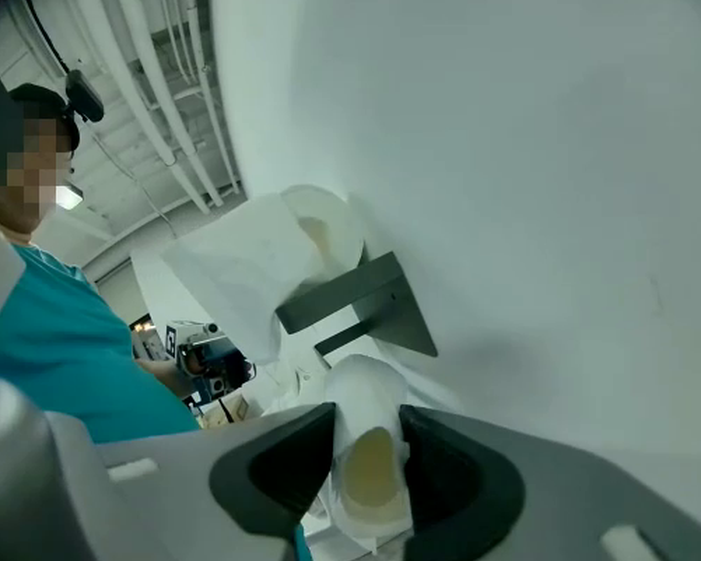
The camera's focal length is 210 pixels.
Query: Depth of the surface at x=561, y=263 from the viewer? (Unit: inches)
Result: Around 2.3 in.
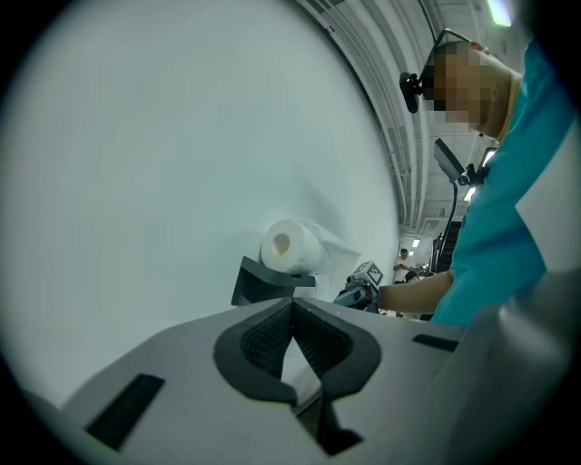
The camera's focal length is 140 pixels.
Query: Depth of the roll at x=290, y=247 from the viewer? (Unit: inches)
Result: Around 8.6 in.
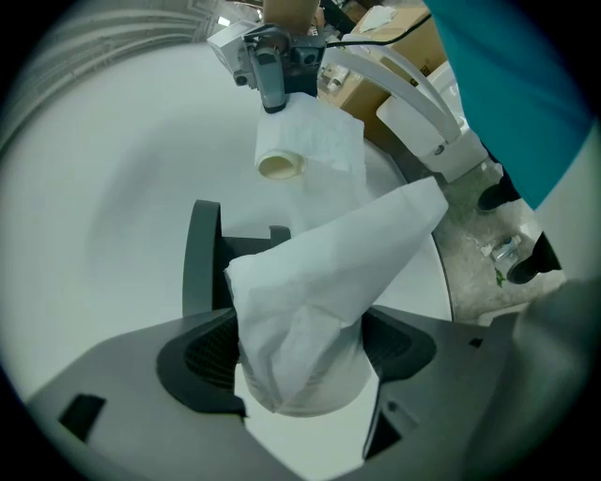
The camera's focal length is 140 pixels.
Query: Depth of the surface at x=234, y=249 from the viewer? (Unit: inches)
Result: Around 7.3 in.
